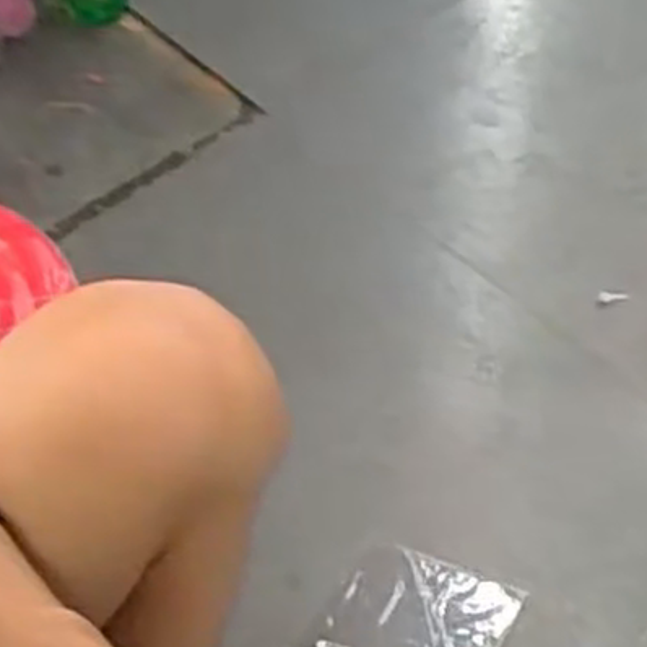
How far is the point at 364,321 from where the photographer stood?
116.3cm

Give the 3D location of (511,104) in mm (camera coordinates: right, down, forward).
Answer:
(204, -235, 1317)

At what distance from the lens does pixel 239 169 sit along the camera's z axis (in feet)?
4.213

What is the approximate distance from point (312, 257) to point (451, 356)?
184mm

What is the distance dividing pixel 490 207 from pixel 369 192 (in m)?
0.124

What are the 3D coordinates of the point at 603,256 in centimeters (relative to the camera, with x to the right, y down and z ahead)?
(27.4, -6.6, 117.2)

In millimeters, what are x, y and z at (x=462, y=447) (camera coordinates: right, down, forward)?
(122, 109, 1051)

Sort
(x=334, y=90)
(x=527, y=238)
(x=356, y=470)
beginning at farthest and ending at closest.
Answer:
(x=334, y=90), (x=527, y=238), (x=356, y=470)

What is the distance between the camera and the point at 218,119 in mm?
1331

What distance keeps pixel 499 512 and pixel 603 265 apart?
0.971 ft

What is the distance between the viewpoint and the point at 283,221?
1.234 metres

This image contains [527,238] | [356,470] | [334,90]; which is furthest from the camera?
[334,90]

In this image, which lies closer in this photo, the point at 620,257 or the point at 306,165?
the point at 620,257

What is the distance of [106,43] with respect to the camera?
140.8 cm

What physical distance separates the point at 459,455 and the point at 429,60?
1.698 feet

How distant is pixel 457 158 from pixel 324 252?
18.7 centimetres

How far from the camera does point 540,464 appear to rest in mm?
1026

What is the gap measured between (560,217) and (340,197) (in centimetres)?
22.4

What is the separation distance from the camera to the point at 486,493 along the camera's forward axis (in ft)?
3.343

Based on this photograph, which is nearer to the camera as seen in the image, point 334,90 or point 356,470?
point 356,470

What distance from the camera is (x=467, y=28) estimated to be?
139.2 centimetres

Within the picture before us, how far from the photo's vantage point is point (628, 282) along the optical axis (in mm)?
1146

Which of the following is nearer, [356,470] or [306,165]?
[356,470]
